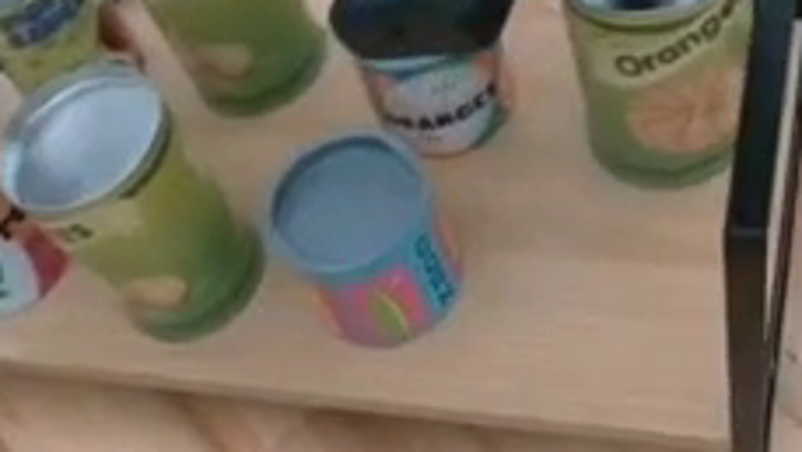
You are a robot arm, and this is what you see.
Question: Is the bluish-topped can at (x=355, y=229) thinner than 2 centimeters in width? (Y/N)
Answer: N

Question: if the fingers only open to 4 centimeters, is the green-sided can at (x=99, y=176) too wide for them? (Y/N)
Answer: Y

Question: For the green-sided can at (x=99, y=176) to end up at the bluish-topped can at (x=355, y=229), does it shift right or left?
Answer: right

